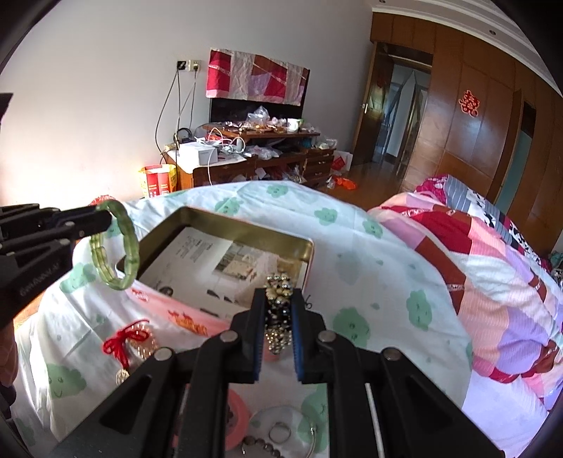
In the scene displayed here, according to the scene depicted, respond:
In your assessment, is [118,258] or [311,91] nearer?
[118,258]

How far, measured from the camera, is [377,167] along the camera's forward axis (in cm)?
349.1

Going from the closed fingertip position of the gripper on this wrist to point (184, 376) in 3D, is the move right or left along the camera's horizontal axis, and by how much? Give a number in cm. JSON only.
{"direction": "left", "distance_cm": 3.3}

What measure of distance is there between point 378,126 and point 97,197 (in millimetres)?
3939

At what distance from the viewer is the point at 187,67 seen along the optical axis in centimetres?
99.6

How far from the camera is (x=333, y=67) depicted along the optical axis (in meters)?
1.741

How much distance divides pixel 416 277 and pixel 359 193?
6.992 ft

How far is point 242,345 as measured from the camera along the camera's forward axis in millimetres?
74

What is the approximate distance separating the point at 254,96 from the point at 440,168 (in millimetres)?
2394

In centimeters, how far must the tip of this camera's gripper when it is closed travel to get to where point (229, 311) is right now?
11.4

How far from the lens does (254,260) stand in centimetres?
29.2

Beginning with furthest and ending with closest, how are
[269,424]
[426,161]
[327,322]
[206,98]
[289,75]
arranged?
[426,161], [289,75], [206,98], [327,322], [269,424]

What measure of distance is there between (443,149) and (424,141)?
0.940ft

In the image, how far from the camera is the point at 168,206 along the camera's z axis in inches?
13.87

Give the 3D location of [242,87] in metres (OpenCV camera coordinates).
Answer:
(-0.221, -1.047, 1.206)

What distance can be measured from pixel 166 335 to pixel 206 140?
1362mm

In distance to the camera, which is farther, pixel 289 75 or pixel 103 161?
pixel 289 75

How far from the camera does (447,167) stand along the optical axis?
1965mm

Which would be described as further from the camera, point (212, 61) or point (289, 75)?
point (289, 75)

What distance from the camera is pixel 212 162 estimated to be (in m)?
1.081

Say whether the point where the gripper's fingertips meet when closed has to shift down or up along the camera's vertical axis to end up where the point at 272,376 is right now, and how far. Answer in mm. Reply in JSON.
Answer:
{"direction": "down", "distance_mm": 90}

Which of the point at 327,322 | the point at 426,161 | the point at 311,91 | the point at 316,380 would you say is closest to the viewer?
the point at 316,380

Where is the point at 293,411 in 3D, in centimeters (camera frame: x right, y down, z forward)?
(1.7, 15.0, 14.4)

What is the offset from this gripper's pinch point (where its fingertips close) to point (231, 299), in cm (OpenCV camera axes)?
(-5.1, 3.1, 10.8)

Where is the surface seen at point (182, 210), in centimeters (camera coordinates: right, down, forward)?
(-13.5, -4.3, 29.3)

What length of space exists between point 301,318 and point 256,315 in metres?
0.020

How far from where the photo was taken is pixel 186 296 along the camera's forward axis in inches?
8.96
